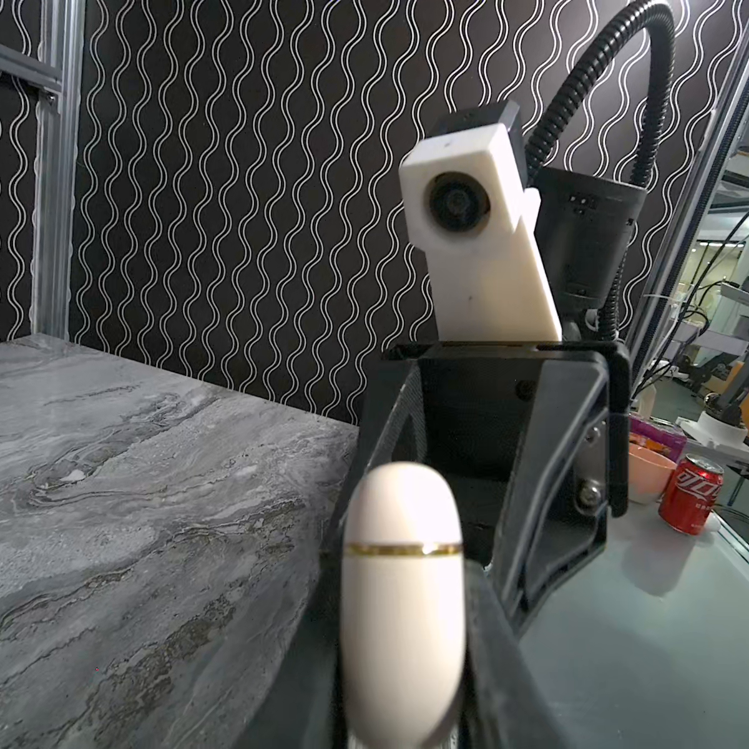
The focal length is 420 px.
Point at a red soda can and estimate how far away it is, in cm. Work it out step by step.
Pixel: (695, 485)
Opposite edges: (676, 529), (706, 458)
Size in the image = sqrt((706 - 676)^2 + (529 - 458)^2) = 77 px
True size: about 12.1 cm
Distance = focal length * true size / size in the image = 420 * 12.1 / 77 = 66.0 cm
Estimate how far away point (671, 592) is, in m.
0.555
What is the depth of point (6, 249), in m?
0.681
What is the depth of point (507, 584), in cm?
9.8
